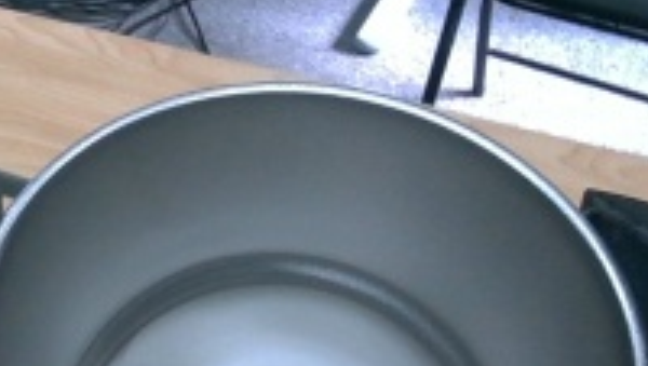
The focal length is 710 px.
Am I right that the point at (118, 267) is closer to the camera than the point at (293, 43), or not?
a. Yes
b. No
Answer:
a
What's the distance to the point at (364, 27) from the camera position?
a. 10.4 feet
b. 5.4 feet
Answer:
b
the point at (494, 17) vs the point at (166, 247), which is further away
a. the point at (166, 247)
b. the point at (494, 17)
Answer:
b
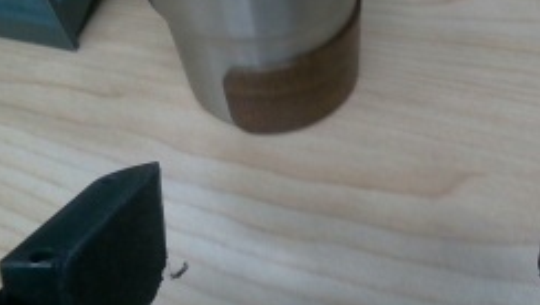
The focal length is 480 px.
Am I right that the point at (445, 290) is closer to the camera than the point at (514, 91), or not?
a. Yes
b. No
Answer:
a
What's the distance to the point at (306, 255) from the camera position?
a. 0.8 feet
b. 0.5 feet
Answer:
b
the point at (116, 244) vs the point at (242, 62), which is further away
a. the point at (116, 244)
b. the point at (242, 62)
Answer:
b
